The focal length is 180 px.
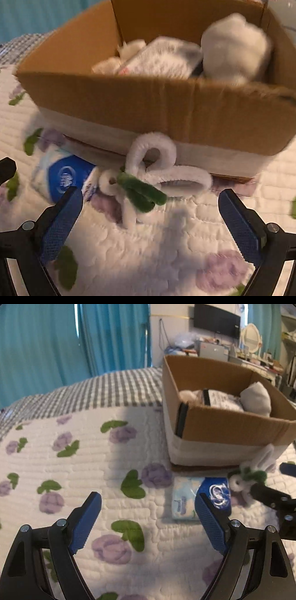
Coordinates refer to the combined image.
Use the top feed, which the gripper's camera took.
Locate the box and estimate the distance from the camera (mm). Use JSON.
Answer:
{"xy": [168, 106], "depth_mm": 87}

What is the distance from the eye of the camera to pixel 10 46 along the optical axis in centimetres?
48.3

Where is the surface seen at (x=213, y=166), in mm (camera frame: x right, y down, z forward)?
(48, 14, 125)

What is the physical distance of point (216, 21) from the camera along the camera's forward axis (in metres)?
0.17

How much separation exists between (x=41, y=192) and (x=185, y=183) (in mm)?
140

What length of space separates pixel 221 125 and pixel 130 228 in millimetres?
112

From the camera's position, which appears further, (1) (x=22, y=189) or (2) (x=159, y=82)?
(1) (x=22, y=189)

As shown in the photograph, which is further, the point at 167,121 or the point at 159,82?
the point at 167,121

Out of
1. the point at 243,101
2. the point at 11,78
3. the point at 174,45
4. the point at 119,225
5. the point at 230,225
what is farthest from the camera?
the point at 11,78

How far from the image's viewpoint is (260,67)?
11.7 centimetres

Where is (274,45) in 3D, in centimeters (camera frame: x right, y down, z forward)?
(11.9, -9.5, 11.7)

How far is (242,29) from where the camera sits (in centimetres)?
10.9

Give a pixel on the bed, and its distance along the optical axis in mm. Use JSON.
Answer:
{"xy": [139, 249], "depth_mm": 133}

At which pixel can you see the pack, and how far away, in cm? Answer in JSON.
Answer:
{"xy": [63, 176], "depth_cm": 15.3}

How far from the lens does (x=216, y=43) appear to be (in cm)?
12.3

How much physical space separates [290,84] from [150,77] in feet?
0.31

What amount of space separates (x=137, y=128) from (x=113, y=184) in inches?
2.49

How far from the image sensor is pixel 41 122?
0.23 metres

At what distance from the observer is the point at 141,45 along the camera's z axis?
0.22 m

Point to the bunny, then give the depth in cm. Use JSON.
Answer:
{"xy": [151, 176], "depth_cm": 12.4}

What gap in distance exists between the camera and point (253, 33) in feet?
0.36
